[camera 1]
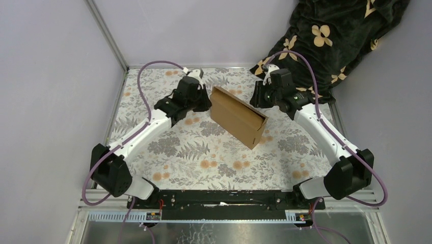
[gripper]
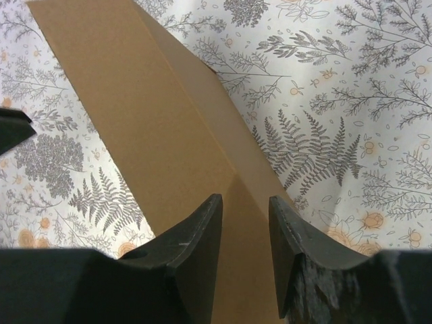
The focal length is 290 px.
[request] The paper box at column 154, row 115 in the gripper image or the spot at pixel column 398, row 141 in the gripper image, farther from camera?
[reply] The farther one is the spot at pixel column 398, row 141 in the gripper image.
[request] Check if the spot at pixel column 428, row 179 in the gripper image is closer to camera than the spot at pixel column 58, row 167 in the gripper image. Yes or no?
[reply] Yes.
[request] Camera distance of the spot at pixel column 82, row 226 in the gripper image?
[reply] Somewhere near 18.9 inches.
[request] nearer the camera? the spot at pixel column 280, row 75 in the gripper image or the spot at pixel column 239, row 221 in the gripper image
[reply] The spot at pixel column 239, row 221 in the gripper image is closer to the camera.
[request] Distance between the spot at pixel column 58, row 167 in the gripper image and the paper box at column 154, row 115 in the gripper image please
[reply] About 14.9 inches apart.
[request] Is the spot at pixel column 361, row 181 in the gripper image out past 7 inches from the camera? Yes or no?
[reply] Yes.
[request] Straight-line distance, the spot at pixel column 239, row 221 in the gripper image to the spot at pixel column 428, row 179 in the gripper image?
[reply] About 9.4 inches, straight-line.
